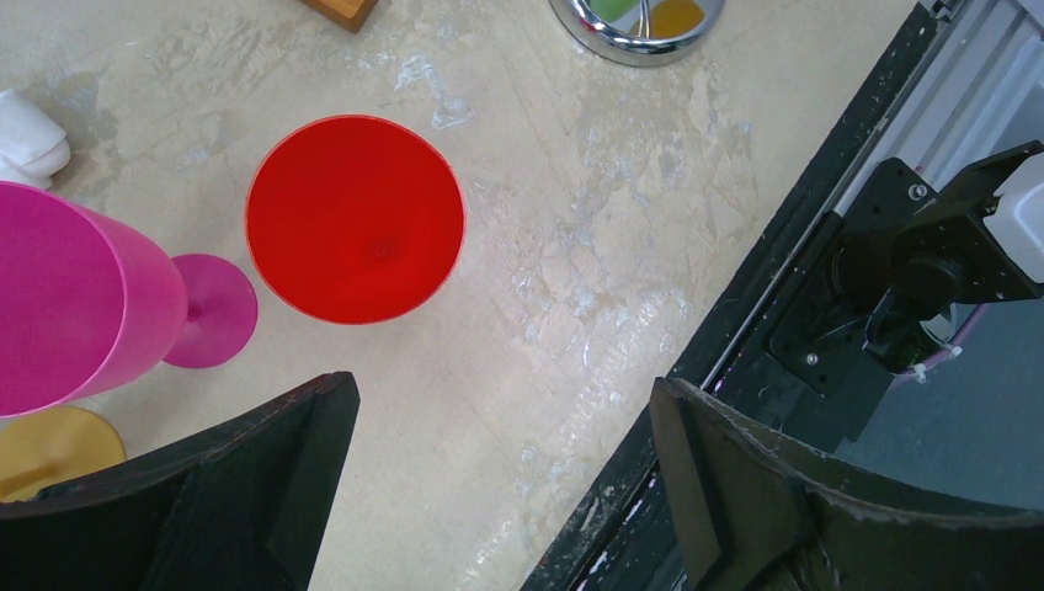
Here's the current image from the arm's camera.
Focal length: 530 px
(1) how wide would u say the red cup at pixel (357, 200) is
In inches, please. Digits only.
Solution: 3.3
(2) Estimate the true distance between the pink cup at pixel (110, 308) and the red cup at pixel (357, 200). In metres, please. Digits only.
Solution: 0.144
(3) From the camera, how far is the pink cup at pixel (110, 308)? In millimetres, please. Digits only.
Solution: 273
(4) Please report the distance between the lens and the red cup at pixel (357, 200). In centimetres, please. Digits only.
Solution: 26.6
